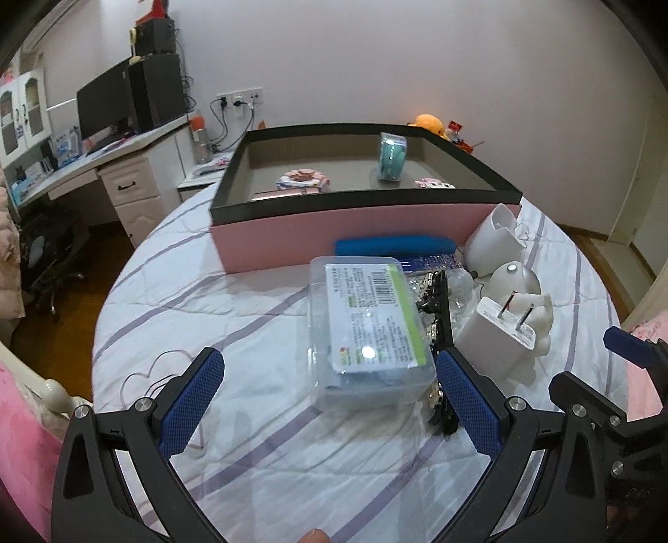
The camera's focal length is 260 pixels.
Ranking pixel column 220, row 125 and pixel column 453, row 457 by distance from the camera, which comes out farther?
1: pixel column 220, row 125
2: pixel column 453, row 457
1
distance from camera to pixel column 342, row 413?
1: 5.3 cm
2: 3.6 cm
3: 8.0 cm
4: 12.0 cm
4
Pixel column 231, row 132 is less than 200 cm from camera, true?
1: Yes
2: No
1
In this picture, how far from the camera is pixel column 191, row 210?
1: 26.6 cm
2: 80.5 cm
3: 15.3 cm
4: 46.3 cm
1
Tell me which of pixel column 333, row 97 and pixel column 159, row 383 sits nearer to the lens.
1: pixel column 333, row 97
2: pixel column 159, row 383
2
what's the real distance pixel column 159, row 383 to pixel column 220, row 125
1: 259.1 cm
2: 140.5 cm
2
